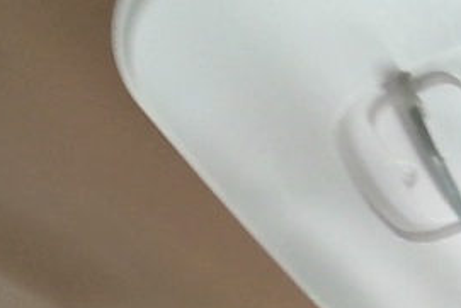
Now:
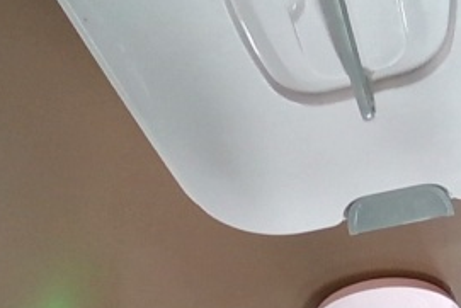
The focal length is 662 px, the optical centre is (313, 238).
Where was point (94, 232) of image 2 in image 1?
out of view
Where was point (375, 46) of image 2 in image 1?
out of view
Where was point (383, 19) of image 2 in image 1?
out of view
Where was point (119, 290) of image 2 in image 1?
out of view
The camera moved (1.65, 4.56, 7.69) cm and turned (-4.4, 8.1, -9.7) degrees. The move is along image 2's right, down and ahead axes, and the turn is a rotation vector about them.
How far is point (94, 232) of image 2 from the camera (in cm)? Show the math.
Same point in image 1: out of view, so can't triangulate
Depth ≈ 64.4 cm
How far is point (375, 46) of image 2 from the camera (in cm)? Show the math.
Same point in image 1: out of view, so can't triangulate
Depth ≈ 30.7 cm
